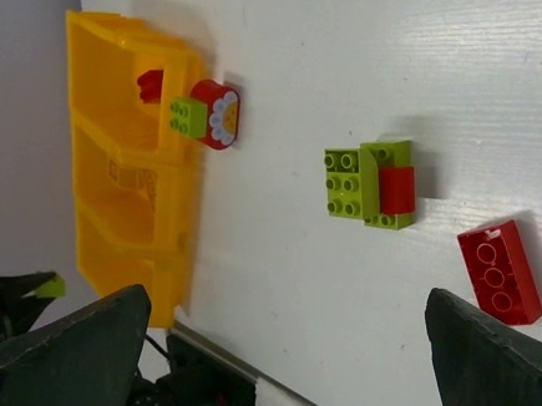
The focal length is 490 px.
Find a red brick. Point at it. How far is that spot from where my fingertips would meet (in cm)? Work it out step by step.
Where the fingertips would meet: pixel (284, 297), depth ≈ 14.9 cm
Red brick: pixel (500, 272), depth ≈ 30.3 cm
Ahead = object depth - fingertip depth = 30.3 - 14.9 = 15.4 cm
Right of the fingertips ≈ 12.8 cm
Down from the fingertips ≈ 0.3 cm
Distance = √(ahead² + right² + down²) = √(15.4² + 12.8² + 0.3²) = 20.0 cm
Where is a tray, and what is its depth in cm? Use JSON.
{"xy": [125, 177], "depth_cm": 63.1}
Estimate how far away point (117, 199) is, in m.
0.654
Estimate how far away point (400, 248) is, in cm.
38.1
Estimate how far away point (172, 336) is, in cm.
70.3
